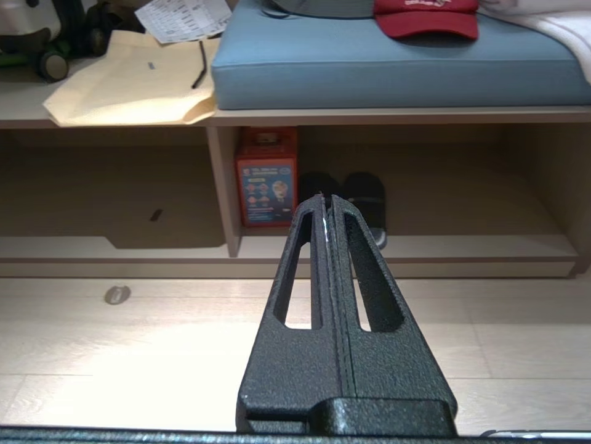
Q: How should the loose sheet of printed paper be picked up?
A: It should be grasped gently by an edge so that it does not crease or tear.
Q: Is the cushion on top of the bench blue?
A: Yes, the cushion on top of the bench is blue.
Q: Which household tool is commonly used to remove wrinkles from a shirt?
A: A clothes iron
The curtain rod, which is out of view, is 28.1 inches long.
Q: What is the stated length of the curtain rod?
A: The curtain rod is stated to be 28.1 inches long.
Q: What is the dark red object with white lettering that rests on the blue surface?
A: A baseball cap
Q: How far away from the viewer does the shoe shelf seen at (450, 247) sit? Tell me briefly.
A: The camera sees the shoe shelf seen at (450, 247) at a depth of 36.7 inches.
